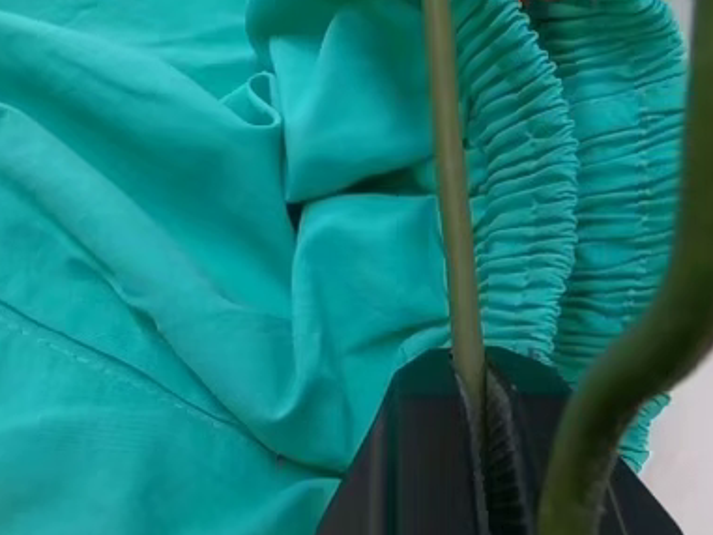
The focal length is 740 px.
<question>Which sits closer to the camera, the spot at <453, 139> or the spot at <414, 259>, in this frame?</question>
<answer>the spot at <453, 139></answer>
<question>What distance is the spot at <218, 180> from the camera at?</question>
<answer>134 millimetres</answer>
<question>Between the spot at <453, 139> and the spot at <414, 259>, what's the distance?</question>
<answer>27 millimetres</answer>
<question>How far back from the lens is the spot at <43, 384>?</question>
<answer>117 millimetres</answer>
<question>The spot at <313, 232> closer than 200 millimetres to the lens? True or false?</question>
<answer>true</answer>
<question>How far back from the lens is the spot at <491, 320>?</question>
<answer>104 millimetres</answer>
